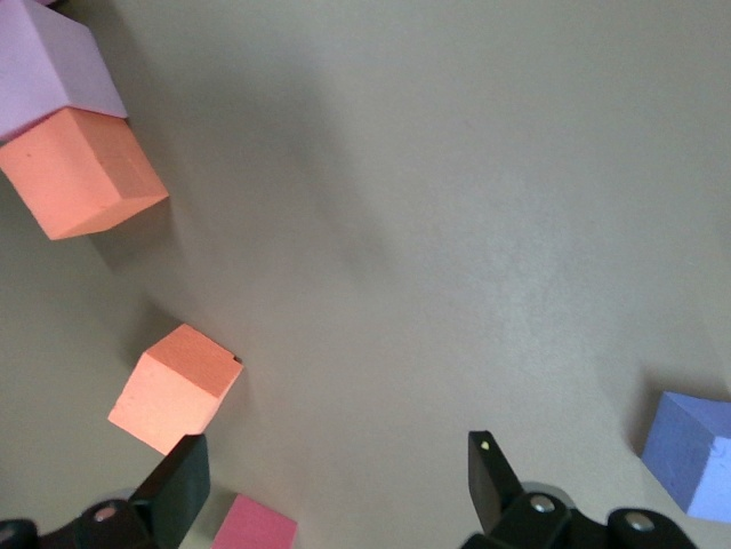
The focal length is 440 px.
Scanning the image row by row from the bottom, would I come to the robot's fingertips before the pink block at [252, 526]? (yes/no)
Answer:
No.
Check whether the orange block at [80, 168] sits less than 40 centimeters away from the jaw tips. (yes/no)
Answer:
Yes.
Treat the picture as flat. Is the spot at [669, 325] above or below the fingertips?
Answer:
Above.
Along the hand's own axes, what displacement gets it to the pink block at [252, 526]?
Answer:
Left: 8.1 centimeters, down: 16.5 centimeters, forward: 17.6 centimeters.
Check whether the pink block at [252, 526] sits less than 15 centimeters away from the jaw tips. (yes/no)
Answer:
No.
